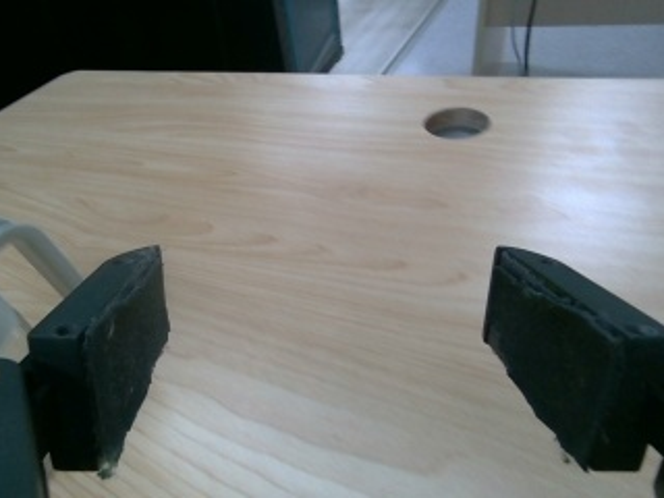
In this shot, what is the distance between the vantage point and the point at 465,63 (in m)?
1.882

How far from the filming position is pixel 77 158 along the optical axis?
412 millimetres

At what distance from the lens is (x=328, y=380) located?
0.213 m

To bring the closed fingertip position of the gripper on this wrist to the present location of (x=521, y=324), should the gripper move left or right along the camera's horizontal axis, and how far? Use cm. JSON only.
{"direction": "right", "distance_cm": 3.6}

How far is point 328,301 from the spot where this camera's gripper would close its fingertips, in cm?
13.7

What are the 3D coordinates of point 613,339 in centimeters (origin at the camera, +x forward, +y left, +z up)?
(6.7, -3.9, -1.3)

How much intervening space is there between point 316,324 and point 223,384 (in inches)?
2.21

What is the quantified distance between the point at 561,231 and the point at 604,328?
0.716 feet

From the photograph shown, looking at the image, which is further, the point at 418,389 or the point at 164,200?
the point at 164,200

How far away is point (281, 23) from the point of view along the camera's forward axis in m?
1.403

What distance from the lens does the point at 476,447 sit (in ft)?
0.608

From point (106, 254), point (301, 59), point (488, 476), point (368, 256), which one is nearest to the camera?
point (488, 476)

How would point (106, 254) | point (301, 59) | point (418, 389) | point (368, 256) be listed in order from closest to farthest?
point (418, 389), point (368, 256), point (106, 254), point (301, 59)

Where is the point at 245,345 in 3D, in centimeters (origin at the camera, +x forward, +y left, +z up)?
(23.2, 4.5, -5.0)

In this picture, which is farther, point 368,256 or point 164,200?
point 164,200

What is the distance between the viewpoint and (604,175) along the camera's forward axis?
0.979ft

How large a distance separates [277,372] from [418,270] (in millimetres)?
96

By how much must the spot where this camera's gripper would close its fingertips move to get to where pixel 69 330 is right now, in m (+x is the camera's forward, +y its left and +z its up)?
(-0.051, 0.036, -0.006)

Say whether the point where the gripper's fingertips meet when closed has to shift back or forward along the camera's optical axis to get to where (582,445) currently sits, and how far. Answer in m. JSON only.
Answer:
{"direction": "back", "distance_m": 0.040}

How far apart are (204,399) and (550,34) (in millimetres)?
2172

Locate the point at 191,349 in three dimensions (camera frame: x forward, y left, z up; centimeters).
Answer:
(23.4, 7.5, -5.3)

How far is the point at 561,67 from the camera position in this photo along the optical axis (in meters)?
1.702

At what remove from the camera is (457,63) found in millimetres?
1894

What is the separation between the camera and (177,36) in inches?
50.84

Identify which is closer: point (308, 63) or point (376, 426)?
point (376, 426)

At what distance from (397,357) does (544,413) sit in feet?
0.456

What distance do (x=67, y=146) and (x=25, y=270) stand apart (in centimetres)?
19.0
